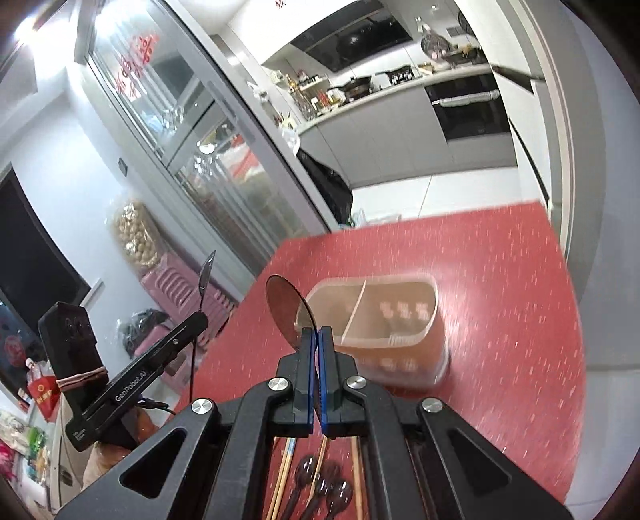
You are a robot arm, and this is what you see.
- depth reading for the red speckled table located at [499, 319] (cm): 26
- the translucent plastic utensil holder located at [383, 319] range from camera (cm): 30
- distant one of the spot at pixel [482, 137], the spot at pixel [476, 234]: spot at pixel [482, 137]
- front-most of the spot at pixel [244, 98], the spot at pixel [145, 306]: spot at pixel [244, 98]
- distance from camera to the spot at pixel [401, 345] (cm): 20
